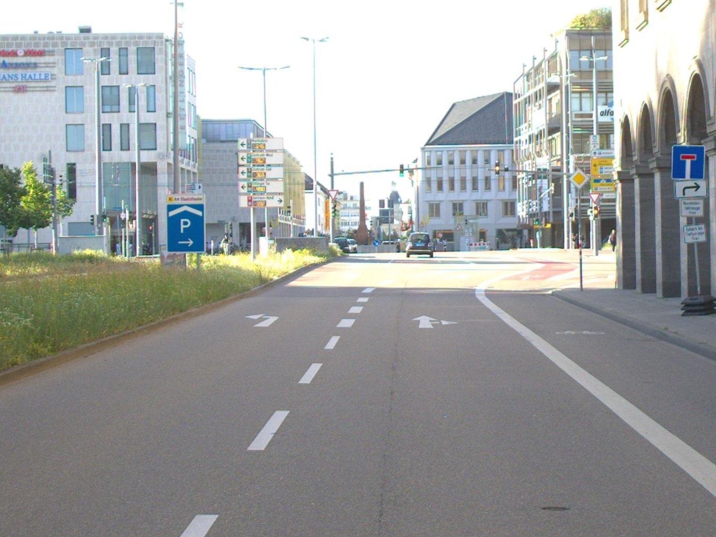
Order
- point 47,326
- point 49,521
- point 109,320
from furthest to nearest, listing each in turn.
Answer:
point 109,320 → point 47,326 → point 49,521

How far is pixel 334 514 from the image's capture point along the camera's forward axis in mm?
9956

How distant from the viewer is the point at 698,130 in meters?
35.7

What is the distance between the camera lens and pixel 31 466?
39.0 ft

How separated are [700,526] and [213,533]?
8.55 feet

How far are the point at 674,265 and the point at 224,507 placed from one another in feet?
100

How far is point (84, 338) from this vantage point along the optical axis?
72.7 ft

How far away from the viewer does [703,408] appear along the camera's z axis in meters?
16.3

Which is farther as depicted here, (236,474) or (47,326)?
(47,326)

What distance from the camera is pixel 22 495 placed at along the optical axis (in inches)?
418

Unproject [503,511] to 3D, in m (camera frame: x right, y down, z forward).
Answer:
(0.82, 1.35, 10.06)

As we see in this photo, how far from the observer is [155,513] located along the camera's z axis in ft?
32.6

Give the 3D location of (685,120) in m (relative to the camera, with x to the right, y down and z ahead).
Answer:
(7.15, -3.21, 38.97)

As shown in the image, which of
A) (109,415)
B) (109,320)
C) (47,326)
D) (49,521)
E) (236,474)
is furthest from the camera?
(109,320)

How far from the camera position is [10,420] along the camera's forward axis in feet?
48.5

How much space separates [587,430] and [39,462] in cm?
458

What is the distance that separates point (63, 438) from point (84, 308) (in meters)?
10.1

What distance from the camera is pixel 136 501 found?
34.0 feet

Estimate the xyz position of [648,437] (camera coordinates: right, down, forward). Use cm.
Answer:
(226, 131, 1392)

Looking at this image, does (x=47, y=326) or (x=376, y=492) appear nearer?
(x=376, y=492)

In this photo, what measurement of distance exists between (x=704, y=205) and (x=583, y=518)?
22236 mm

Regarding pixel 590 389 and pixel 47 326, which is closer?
pixel 590 389

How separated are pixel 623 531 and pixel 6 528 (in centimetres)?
322
